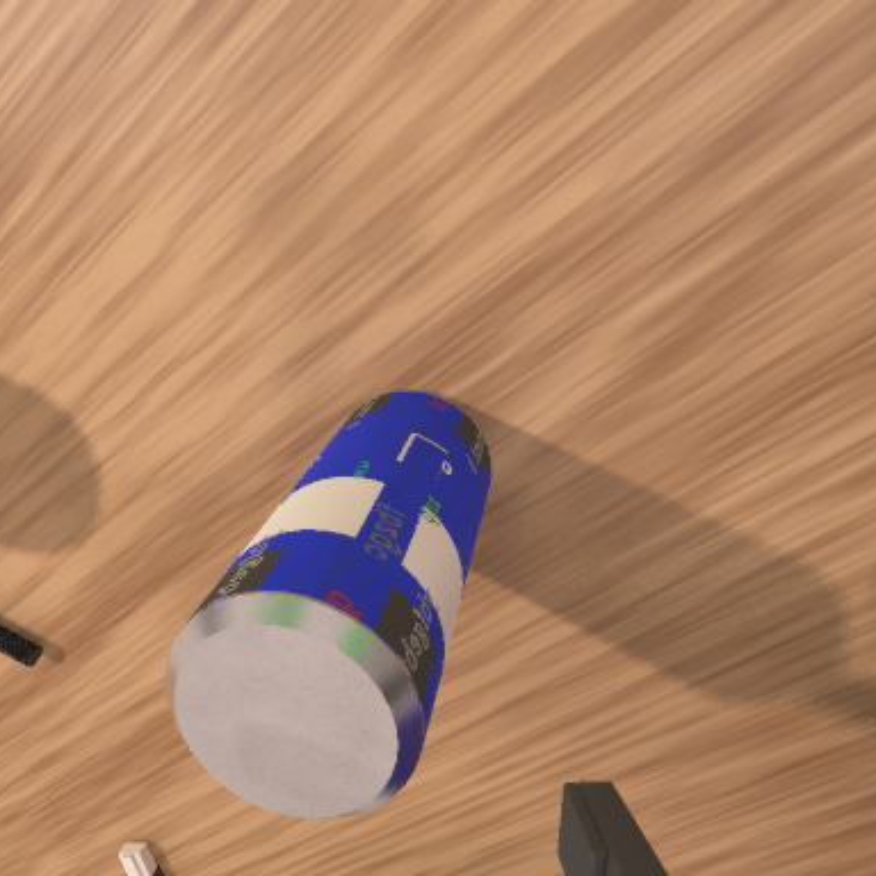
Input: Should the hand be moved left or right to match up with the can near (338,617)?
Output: right
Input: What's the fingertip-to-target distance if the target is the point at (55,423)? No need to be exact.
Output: around 22 centimetres
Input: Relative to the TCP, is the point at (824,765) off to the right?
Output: yes
